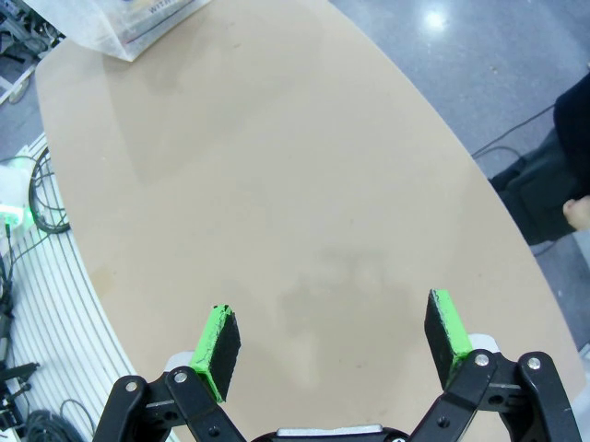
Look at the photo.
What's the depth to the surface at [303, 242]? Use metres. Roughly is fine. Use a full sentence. The z-distance from the camera to the surface at [303, 242] is 0.34 m.
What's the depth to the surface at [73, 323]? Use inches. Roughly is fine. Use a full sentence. Measured from the camera, the surface at [73, 323] is 19 in away.
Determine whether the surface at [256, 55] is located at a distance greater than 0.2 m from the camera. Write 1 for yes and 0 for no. 1
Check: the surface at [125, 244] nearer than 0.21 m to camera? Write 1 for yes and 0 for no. 0
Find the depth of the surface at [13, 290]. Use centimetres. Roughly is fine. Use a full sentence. The surface at [13, 290] appears at a camera distance of 52 cm.
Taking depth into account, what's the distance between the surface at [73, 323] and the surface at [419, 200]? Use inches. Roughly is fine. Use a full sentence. Measured in 3D, the distance from the surface at [73, 323] to the surface at [419, 200] is 23 in.
